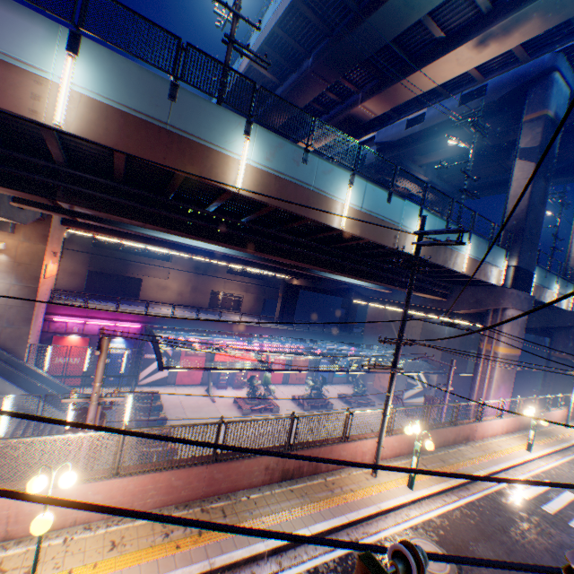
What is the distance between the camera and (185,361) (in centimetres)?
3023

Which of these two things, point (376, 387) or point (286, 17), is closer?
point (286, 17)

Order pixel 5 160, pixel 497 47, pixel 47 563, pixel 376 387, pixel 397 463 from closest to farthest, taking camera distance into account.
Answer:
pixel 47 563 → pixel 5 160 → pixel 397 463 → pixel 497 47 → pixel 376 387

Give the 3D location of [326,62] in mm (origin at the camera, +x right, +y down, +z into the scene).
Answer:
(2853, -16427, 20984)

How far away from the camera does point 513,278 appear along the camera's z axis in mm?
20047

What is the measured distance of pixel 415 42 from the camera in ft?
65.1

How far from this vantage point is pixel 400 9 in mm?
16266

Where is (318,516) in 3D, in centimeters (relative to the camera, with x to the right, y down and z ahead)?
(93, 667, 835)

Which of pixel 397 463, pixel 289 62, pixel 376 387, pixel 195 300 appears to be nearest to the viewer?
pixel 397 463

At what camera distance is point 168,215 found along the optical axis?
11953 millimetres

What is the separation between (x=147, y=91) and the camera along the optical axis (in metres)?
8.47

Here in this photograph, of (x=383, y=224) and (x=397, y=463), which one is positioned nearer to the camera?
(x=397, y=463)

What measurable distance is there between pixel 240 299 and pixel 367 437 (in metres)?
45.6

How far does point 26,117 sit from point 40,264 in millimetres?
17296

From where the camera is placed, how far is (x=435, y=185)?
3812 cm

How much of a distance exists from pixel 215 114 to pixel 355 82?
20760 mm

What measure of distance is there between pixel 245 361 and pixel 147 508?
2641cm

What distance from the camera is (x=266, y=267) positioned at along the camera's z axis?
109 feet

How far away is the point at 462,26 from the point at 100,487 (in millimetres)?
28355

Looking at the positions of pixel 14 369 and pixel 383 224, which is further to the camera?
pixel 14 369

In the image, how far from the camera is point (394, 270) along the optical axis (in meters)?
19.3

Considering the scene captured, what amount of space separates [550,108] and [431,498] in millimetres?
25996

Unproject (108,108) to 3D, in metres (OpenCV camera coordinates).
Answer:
(-5.03, -5.00, 8.06)
